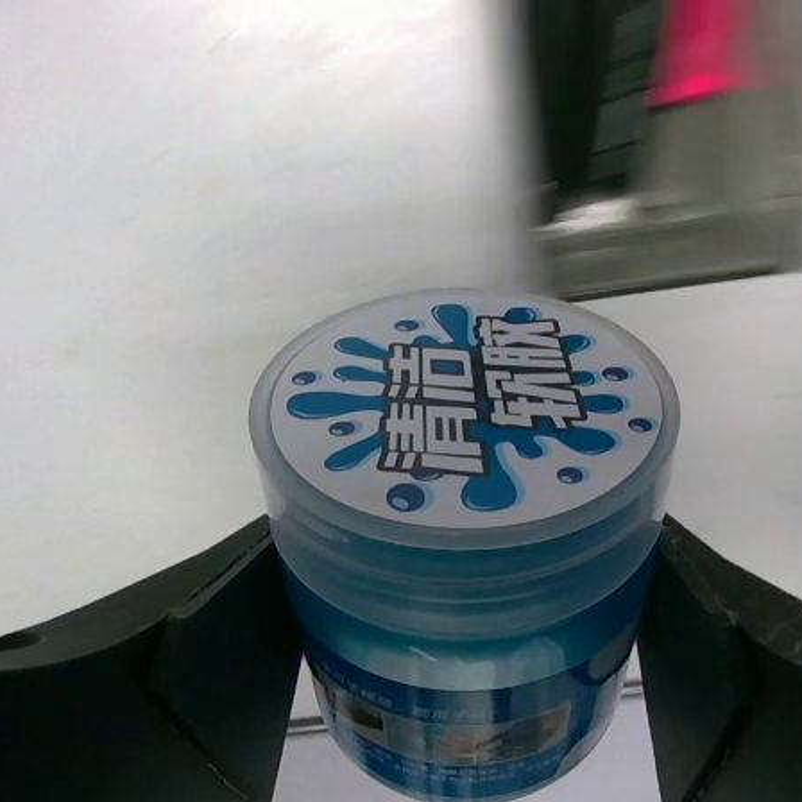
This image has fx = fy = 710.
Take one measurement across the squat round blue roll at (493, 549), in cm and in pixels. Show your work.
Real span: about 9.1 cm
Opposite edges: (436, 290), (546, 785)
Span in pixels = sqrt((546 - 436)^2 + (785 - 290)^2) = 507 px
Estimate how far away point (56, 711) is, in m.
0.06
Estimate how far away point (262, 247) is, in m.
0.24
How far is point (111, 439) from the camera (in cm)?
27.3
